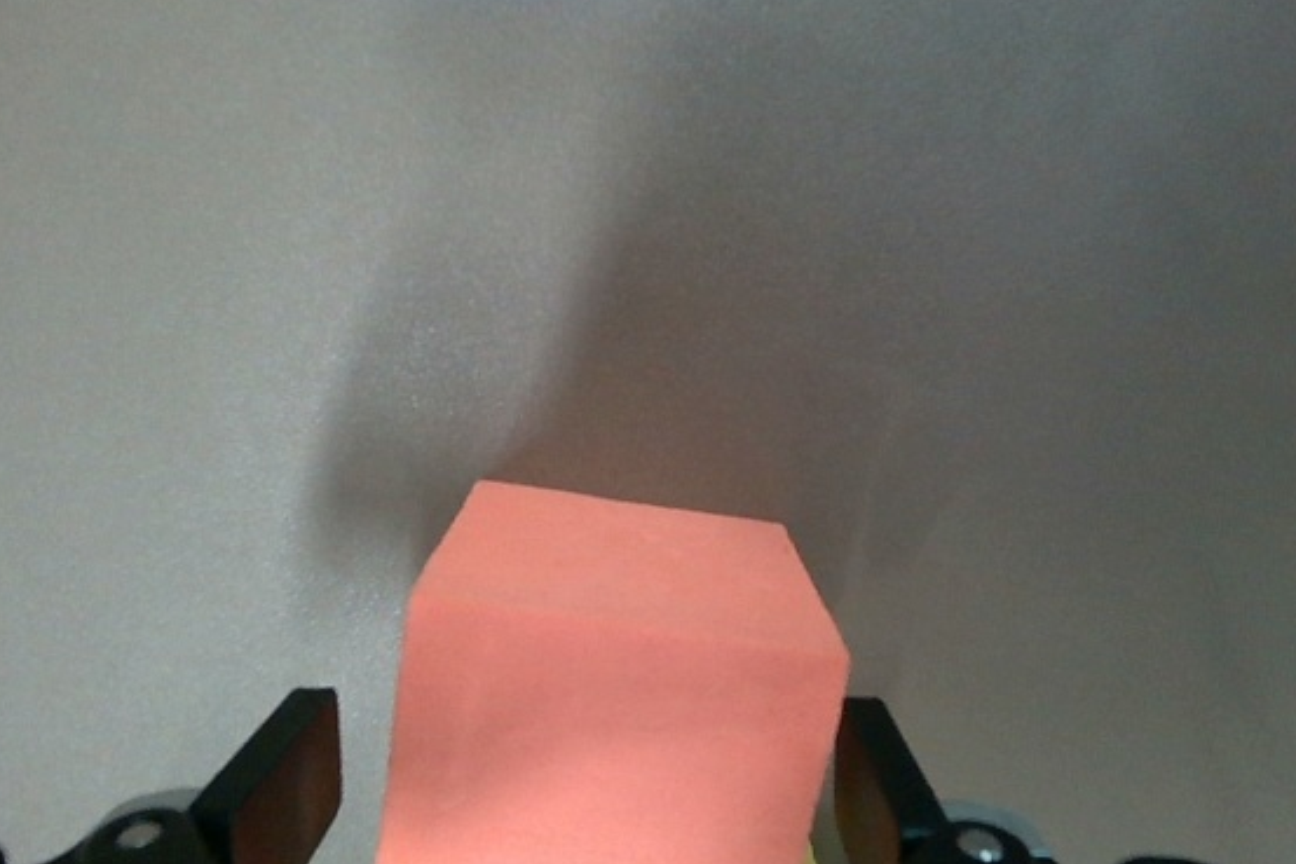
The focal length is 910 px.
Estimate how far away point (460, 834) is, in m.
0.13
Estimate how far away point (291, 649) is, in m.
0.19
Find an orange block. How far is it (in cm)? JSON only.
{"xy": [624, 675], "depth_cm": 12.6}
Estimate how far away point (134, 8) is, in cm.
16.2
